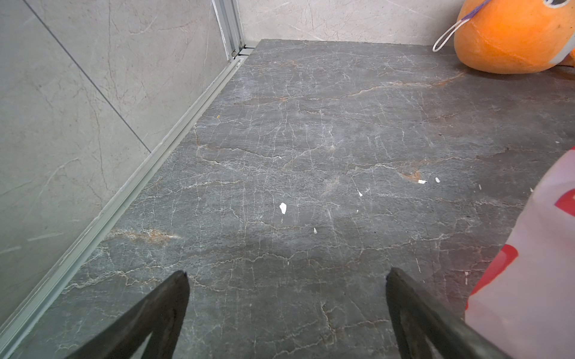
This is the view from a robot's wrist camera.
Q: the spot at (214, 97) further than 22 cm from cam
A: Yes.
Q: Check whether the distance from the camera to the spot at (340, 297) is below 30 cm.
A: Yes.
Q: how far is it the spot at (501, 66) to the spot at (57, 209)
Roughly is fine.
A: 53 cm
Q: Can you see whether the spot at (519, 130) or the spot at (233, 319) is farther from the camera?
A: The spot at (519, 130) is deeper.
Q: Is the spot at (57, 209) nearer the camera than the spot at (322, 71) is?
A: Yes.
Q: How far does the spot at (501, 66) lie from the point of view of this shot? Roughly is fine.
A: Its depth is about 24 cm.
Q: I want to know how far the spot at (214, 97) is from the spot at (340, 297). Roughly is fine.
A: Looks like 29 cm.
